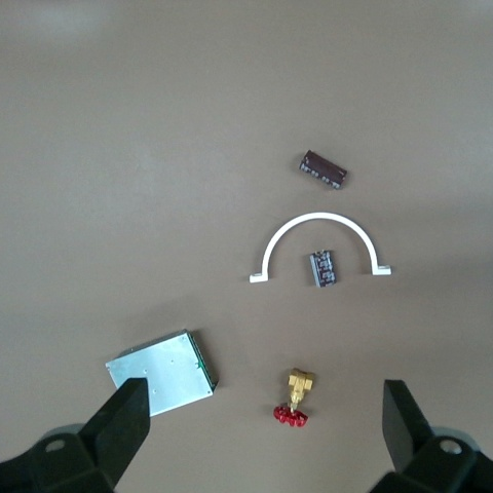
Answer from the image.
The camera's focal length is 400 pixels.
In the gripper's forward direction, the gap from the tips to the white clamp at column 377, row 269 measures 391 mm.
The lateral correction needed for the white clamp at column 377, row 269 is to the right.
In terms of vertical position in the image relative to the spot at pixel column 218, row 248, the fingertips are further down.
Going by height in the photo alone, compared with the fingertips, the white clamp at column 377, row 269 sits higher.
